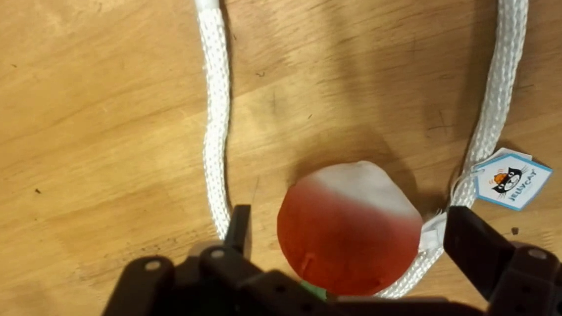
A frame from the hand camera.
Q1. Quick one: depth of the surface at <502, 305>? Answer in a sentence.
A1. The camera sees the surface at <502, 305> at a depth of 0.084 m.

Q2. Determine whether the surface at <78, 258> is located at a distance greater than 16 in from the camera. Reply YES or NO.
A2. NO.

